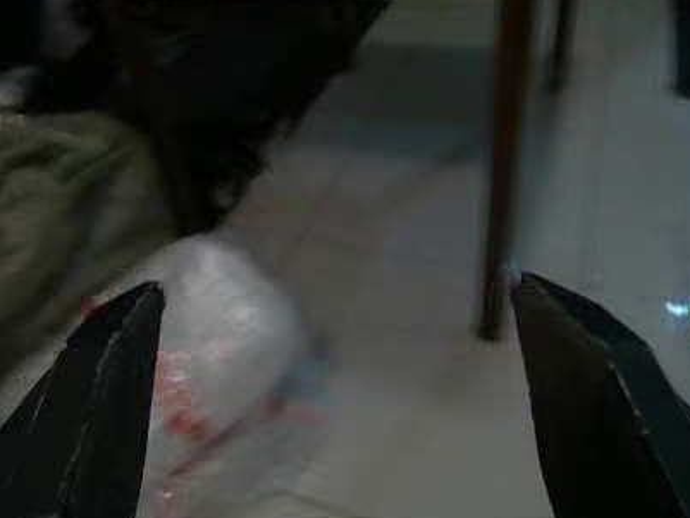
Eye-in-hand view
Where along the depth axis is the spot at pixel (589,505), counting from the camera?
0.090 metres.
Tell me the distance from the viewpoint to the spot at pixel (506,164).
0.953 metres.
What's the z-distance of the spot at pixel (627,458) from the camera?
0.083 metres.
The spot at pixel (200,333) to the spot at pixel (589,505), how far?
0.838 metres.
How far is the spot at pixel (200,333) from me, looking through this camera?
0.897 metres.
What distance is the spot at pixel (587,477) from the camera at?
0.090 metres.
